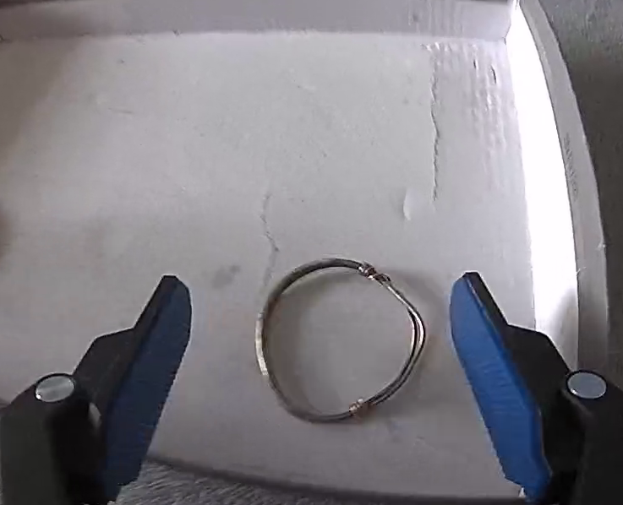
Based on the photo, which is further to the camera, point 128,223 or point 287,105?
point 287,105

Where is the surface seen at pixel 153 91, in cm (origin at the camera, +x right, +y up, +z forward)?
(-6.9, 6.8, 20.9)

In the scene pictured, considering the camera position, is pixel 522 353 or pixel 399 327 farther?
pixel 399 327

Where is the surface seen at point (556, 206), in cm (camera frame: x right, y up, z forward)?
(7.1, 1.1, 14.0)

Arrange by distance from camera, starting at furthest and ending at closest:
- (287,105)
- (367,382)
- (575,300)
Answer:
(287,105) > (367,382) > (575,300)

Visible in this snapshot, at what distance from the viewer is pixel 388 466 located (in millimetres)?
128

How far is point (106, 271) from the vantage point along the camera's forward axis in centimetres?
16.6

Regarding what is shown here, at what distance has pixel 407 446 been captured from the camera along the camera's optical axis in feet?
0.426

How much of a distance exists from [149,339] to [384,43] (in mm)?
168

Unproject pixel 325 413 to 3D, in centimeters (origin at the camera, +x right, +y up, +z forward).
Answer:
(0.4, -4.4, 13.6)

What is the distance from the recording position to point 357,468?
0.422ft

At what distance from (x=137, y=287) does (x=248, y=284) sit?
0.120ft

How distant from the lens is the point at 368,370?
141 mm

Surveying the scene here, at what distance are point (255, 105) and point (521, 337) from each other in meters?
0.144

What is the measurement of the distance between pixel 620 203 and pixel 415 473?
0.116 metres

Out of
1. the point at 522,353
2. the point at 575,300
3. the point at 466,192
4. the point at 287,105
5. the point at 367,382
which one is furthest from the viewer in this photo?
the point at 287,105

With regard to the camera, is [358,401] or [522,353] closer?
[522,353]

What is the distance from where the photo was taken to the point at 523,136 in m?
0.173

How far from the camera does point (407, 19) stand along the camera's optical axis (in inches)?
7.95

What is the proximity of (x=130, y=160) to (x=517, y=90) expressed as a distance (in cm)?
15.2

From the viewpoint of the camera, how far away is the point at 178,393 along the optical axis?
14.3cm

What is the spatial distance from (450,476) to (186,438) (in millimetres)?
71

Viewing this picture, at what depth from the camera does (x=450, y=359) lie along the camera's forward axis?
14.0 cm
